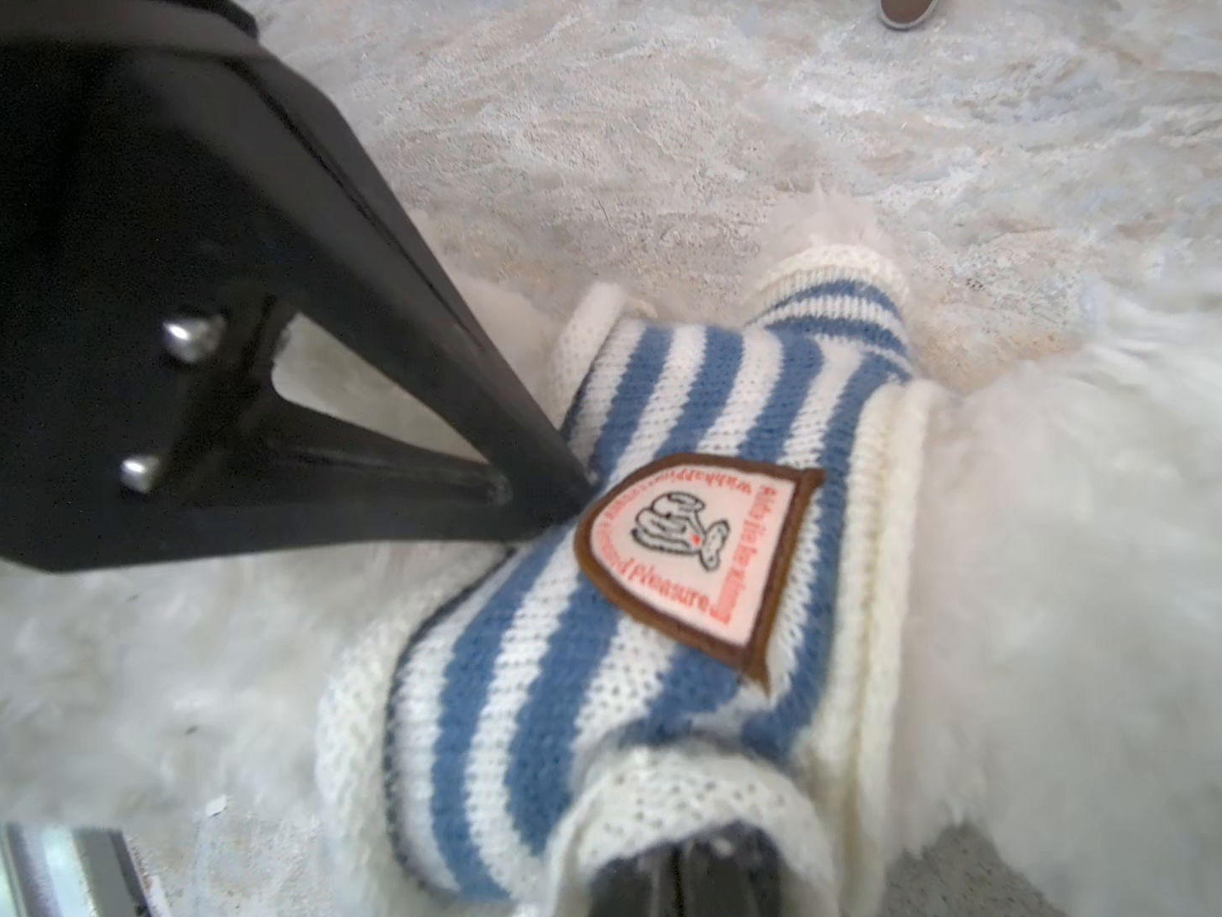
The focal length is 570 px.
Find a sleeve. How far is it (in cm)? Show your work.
Position in the image: (837, 290)
Edges: (766, 275), (903, 315)
Apparent size = √((903 − 766)² + (315 − 275)²) = 143 px
Physical size ≈ 3.8 cm
Depth = focal length × physical size / apparent size = 570 × 3.8 / 143 = 15.1 cm
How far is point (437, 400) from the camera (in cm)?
8.9
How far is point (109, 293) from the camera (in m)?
0.064
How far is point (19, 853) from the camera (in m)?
0.174
